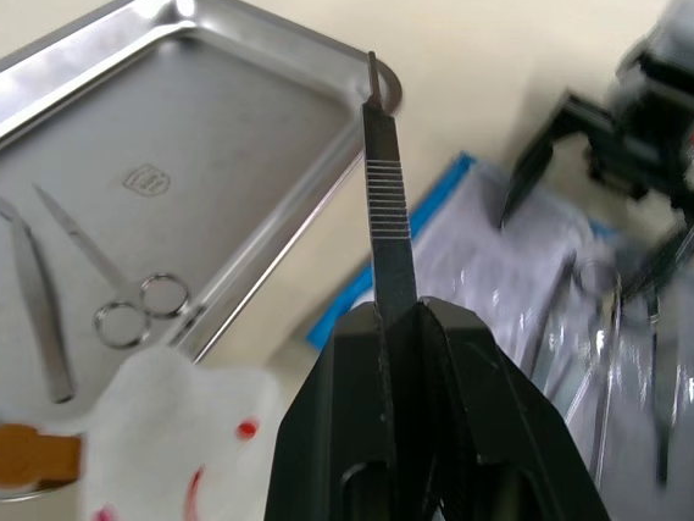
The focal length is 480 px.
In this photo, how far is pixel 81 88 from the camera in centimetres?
32.5

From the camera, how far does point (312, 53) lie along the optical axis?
334 mm

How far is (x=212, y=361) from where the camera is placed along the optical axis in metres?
0.21

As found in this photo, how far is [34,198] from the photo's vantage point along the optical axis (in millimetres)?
264

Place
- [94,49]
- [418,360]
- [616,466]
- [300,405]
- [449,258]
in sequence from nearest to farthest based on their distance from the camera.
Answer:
[300,405]
[418,360]
[616,466]
[449,258]
[94,49]

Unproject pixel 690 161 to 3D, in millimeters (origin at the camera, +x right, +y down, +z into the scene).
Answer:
(175, -50, 238)

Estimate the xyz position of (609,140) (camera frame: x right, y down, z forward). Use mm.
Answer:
(140, -64, 251)

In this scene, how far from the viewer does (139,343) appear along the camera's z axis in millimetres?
217

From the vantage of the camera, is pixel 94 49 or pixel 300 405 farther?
pixel 94 49

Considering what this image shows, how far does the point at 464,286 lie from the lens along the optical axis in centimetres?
23.7

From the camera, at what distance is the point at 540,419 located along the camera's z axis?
6.2 cm

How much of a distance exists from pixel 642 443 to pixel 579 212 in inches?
4.97

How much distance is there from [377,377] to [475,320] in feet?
0.08

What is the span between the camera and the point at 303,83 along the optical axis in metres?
0.33

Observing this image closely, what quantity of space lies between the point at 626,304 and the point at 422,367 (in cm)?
19.7

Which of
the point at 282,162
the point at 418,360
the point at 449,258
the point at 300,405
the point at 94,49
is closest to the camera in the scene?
the point at 300,405

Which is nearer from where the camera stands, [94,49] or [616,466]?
[616,466]

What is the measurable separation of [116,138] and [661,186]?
31.0 centimetres

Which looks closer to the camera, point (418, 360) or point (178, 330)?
point (418, 360)

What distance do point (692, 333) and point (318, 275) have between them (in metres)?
0.19

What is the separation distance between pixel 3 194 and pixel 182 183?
0.10 m

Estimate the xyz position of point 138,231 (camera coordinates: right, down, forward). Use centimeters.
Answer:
(-11.1, -1.5, 25.5)

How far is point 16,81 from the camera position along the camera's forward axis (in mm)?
299
